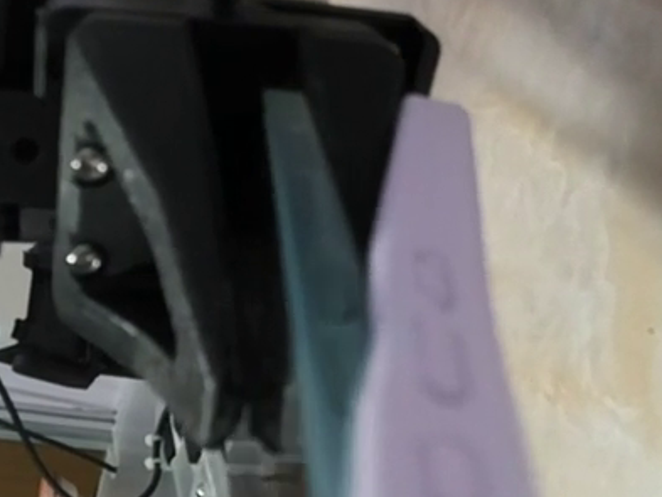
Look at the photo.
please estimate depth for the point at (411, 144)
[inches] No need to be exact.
about 5 in
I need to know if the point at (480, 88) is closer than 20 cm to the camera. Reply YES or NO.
NO
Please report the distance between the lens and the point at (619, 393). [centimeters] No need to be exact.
about 21 cm
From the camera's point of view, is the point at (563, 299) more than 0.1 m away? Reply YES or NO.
YES
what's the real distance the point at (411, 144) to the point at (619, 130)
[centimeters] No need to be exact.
about 13 cm
